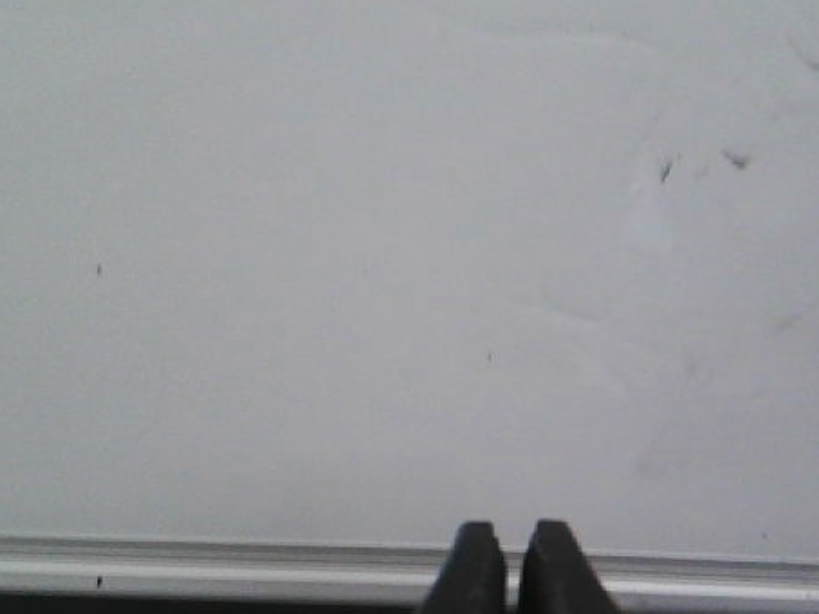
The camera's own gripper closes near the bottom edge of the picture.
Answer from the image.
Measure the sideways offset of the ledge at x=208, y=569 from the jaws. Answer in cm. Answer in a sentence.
With respect to the gripper tips, the lateral displacement of the ledge at x=208, y=569 is 9.2 centimeters left.
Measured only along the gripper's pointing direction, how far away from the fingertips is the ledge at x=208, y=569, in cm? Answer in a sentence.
Along the tool axis, the ledge at x=208, y=569 sits beyond the tool tip by 13.5 centimeters.
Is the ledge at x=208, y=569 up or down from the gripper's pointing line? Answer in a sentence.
For pointing at the ledge at x=208, y=569, the required vertical shift in the gripper's own frame is down.
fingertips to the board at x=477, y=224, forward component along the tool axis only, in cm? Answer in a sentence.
The along-axis distance from the fingertips to the board at x=477, y=224 works out to 12.7 centimeters.
